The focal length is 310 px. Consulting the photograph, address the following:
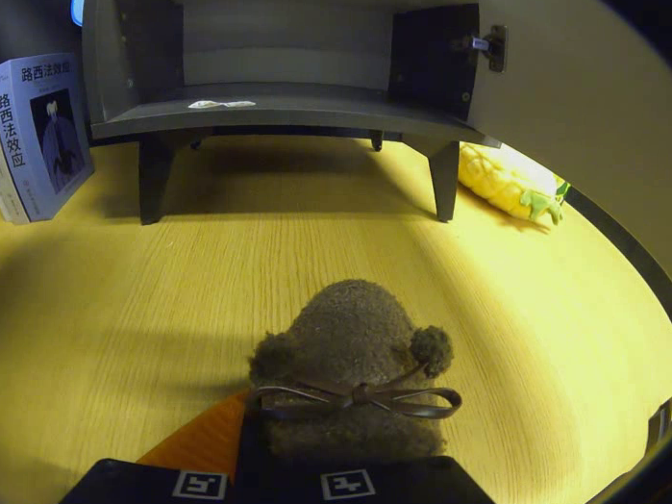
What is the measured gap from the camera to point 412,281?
9.95 inches

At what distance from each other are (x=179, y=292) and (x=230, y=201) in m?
0.15

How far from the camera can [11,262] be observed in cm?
18.5

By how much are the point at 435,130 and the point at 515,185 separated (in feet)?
0.65

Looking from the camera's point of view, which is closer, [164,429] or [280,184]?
[164,429]

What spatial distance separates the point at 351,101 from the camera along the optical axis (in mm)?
281

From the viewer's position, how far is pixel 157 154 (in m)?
0.25

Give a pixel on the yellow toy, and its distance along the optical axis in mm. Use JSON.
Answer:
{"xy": [510, 182], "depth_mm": 370}

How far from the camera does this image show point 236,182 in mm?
364

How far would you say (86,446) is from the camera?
93mm

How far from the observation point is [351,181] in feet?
1.33

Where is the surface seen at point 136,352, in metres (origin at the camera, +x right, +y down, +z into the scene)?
(-0.119, 0.071, 0.154)

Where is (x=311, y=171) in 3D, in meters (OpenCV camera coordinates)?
(-0.031, -0.126, 0.418)

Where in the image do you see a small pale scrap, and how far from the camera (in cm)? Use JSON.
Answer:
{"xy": [229, 104], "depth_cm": 21.5}

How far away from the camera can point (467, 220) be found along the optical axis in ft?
1.19

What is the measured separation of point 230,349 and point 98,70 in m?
0.26

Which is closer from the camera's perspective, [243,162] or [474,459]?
[474,459]

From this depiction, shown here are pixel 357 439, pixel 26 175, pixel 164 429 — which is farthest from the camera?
pixel 26 175

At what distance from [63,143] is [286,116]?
0.32 meters
